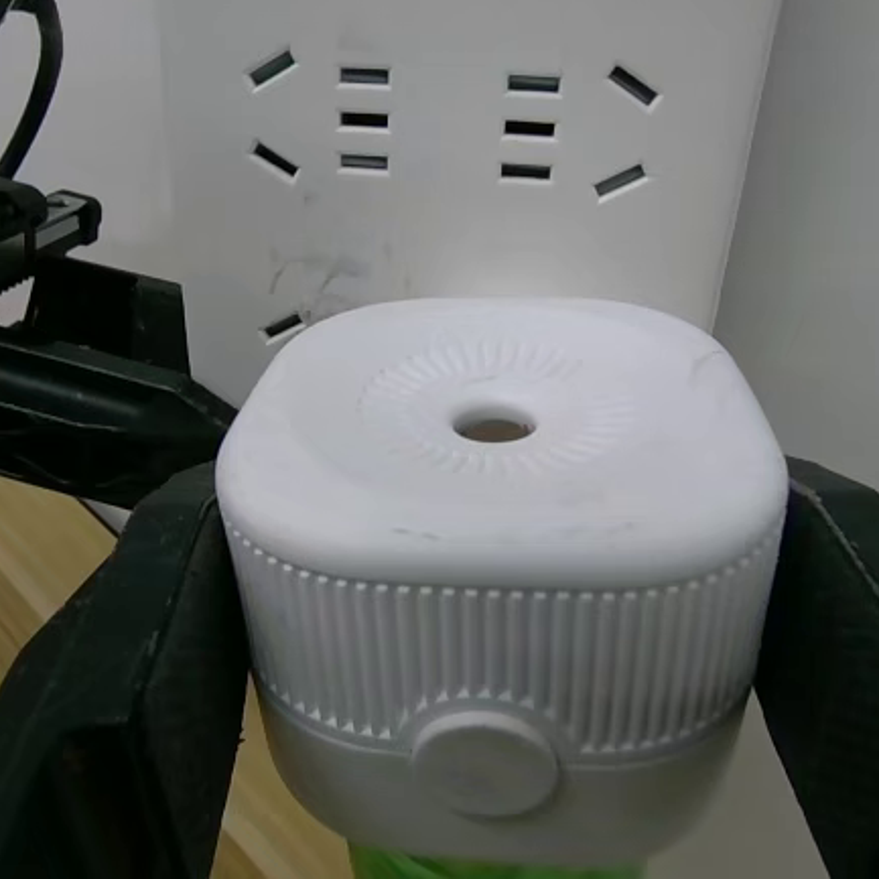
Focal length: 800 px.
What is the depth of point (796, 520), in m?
0.080
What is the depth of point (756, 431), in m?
0.078
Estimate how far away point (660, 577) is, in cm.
6.5
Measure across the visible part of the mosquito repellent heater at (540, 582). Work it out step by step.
Actual size ≈ 4.9 cm
Endpoints: (238, 582), (770, 582)
Apparent size = 770 − 238 = 532 px
